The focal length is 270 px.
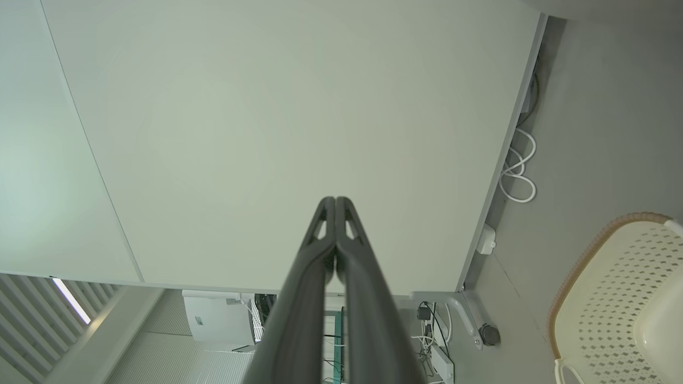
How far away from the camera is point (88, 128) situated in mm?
680

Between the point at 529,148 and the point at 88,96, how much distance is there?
1.165 metres

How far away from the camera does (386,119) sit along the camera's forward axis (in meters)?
0.675

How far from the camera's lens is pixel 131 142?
70.2 centimetres

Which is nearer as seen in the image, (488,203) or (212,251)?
(488,203)

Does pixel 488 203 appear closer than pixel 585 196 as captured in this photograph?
No

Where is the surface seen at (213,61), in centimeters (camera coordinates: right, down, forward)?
(-30.2, -30.7, 60.8)

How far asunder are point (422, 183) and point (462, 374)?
84.9 cm

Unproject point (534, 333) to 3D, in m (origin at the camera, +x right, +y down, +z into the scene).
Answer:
(0.500, 0.368, 0.670)

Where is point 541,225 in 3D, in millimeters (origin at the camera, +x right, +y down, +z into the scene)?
(506, 86, 663)

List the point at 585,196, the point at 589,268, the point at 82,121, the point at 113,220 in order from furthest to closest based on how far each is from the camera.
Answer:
the point at 113,220, the point at 82,121, the point at 585,196, the point at 589,268

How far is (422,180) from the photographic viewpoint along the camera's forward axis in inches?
29.77

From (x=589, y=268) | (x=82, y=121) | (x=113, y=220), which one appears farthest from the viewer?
(x=113, y=220)

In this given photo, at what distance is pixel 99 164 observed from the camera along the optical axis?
0.732 meters

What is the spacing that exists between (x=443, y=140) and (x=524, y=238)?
35.6 centimetres

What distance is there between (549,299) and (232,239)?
897mm

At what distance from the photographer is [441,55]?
0.605 metres

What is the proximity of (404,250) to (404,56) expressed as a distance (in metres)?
0.581

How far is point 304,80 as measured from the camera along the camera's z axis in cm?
63.1

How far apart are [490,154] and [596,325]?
17.37 inches

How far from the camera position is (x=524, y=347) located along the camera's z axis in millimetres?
703

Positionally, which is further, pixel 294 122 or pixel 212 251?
pixel 212 251

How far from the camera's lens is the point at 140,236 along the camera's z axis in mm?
861
